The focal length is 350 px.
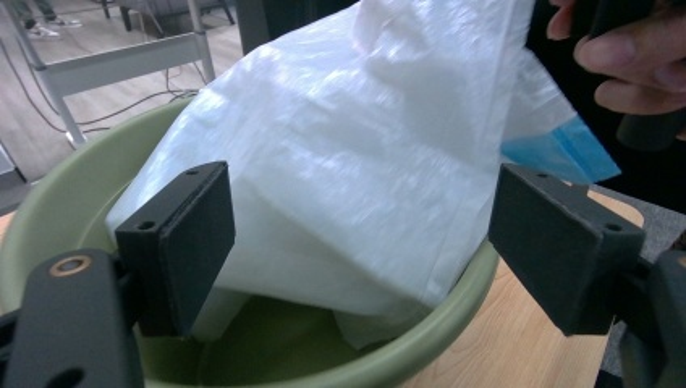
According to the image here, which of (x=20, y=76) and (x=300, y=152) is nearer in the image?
(x=300, y=152)

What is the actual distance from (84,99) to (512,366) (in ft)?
8.33

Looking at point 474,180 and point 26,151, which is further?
point 26,151

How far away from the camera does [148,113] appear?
0.710 ft

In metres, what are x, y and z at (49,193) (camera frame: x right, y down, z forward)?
(-0.133, 0.000, 0.158)

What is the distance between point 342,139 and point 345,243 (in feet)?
0.15

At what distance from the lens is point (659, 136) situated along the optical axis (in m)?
0.17

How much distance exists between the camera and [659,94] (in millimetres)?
156

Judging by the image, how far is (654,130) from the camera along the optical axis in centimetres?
17.1

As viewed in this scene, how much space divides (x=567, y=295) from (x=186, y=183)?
9.3cm

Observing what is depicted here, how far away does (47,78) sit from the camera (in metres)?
1.46

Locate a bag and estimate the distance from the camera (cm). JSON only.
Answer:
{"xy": [356, 152], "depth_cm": 15.6}

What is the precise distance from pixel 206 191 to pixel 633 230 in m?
0.09

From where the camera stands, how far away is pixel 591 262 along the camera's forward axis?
2.79 inches

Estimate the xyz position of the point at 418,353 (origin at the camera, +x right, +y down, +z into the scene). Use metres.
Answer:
(0.023, 0.047, 0.103)

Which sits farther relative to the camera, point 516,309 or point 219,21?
point 219,21

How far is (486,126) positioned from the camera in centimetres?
15.1

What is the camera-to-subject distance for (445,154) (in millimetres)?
155
